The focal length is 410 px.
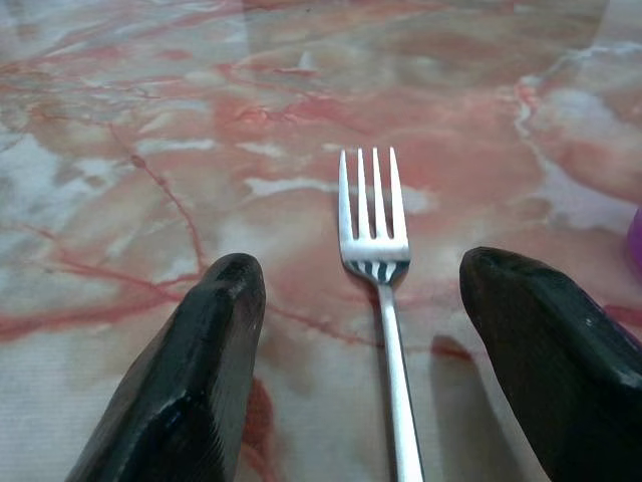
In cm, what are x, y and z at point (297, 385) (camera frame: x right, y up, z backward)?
(-0.6, -3.8, -10.7)

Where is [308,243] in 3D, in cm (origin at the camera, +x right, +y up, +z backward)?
(-0.4, -0.2, -14.4)

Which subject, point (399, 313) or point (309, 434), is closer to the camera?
point (309, 434)

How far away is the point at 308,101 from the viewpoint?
0.224 meters

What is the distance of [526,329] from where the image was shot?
0.243 feet

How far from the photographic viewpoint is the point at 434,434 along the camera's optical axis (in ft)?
0.318

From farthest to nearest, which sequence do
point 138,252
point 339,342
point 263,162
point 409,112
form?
point 409,112 → point 263,162 → point 138,252 → point 339,342

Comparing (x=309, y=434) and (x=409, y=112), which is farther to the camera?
(x=409, y=112)

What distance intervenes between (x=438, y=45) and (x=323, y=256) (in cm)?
21.5

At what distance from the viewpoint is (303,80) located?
0.245 meters

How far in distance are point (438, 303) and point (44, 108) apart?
0.779 feet

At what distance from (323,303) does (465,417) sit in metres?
0.049

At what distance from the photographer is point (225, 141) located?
0.197m

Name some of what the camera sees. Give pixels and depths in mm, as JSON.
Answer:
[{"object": "fork", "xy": [378, 236], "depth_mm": 143}]

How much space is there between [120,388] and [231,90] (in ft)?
0.679

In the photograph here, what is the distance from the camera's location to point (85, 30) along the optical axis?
328 millimetres

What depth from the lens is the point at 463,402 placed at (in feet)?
0.335

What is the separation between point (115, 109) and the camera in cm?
22.5
